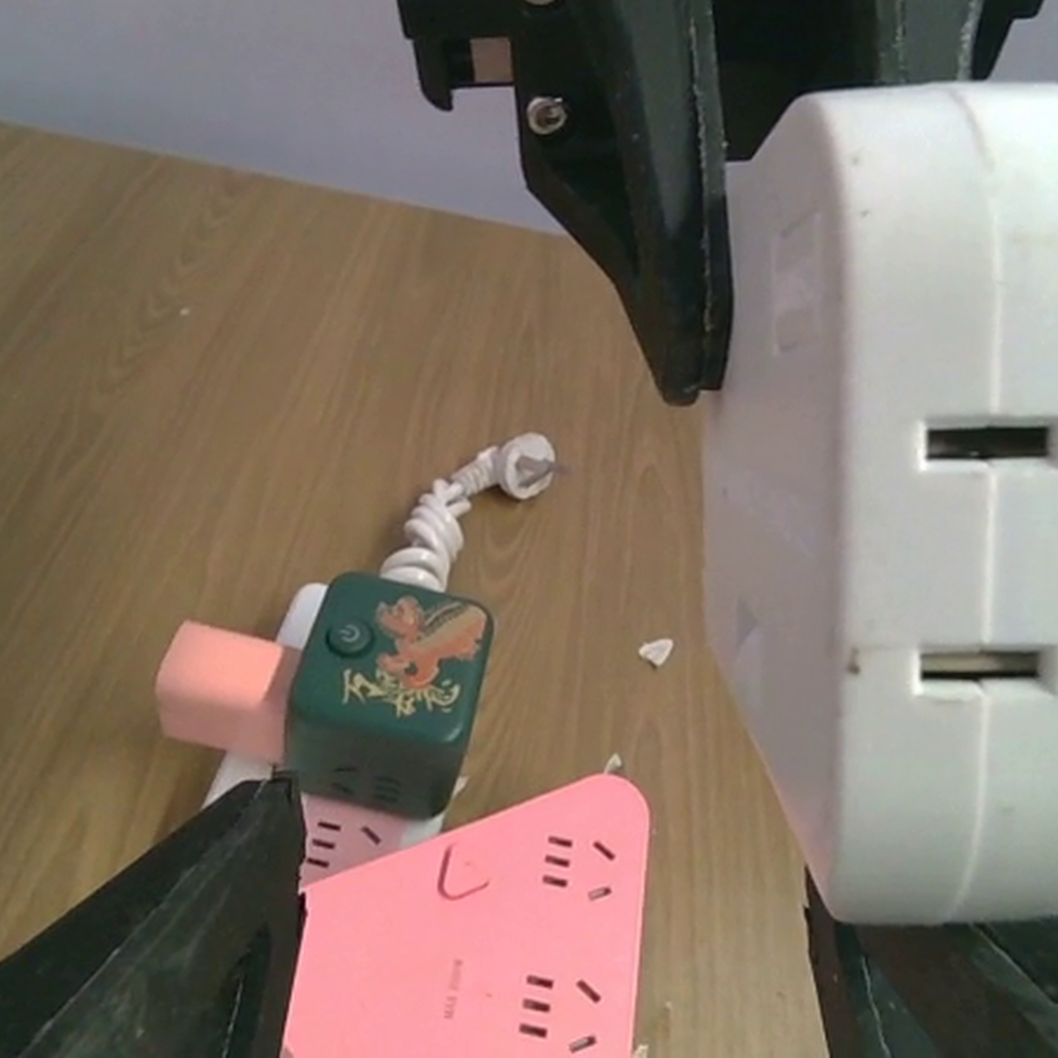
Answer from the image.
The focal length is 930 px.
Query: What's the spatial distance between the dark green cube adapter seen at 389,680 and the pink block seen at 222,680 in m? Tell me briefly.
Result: That's roughly 0.054 metres.
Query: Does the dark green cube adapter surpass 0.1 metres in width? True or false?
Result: false
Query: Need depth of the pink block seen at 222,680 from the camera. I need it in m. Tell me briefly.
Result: Estimated at 0.289 metres.
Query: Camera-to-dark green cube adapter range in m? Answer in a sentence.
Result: The camera is 0.282 metres from the dark green cube adapter.
